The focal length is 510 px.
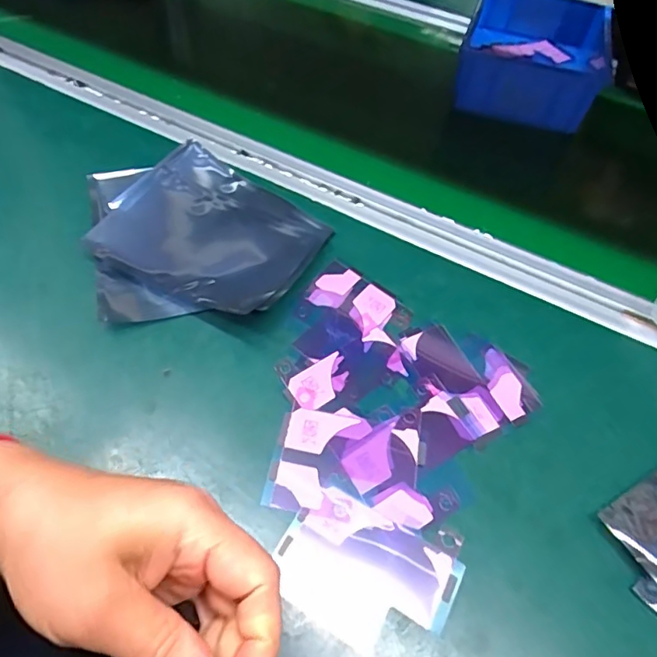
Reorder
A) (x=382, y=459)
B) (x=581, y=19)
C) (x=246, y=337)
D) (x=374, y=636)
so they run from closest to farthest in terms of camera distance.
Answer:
1. (x=374, y=636)
2. (x=382, y=459)
3. (x=246, y=337)
4. (x=581, y=19)

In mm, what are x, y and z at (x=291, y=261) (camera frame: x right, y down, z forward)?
(-26, -48, 361)

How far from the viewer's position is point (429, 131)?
540 mm

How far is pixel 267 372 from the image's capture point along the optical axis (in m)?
0.322

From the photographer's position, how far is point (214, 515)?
20.3 cm

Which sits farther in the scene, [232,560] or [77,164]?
[77,164]

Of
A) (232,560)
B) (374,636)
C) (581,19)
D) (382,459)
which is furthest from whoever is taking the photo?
(581,19)

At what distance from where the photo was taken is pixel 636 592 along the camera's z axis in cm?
27.5

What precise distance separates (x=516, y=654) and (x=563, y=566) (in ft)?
0.162

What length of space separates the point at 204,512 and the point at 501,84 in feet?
1.472

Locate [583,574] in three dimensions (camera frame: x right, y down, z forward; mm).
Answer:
(129, 124, 279)

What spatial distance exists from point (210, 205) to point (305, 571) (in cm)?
25.9

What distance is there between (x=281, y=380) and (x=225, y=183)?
6.94 inches

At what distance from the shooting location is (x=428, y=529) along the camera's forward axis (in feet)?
0.929

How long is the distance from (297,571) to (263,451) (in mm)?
64

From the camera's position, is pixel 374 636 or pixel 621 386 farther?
pixel 621 386

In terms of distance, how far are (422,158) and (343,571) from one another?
440 mm

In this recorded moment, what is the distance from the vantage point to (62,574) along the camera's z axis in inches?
7.17

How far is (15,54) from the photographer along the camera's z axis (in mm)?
497

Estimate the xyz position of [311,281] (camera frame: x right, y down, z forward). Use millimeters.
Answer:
(-13, -34, 361)

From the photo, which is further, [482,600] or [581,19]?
[581,19]

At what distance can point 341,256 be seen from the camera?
37.4 centimetres

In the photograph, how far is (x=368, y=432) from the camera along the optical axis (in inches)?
12.12
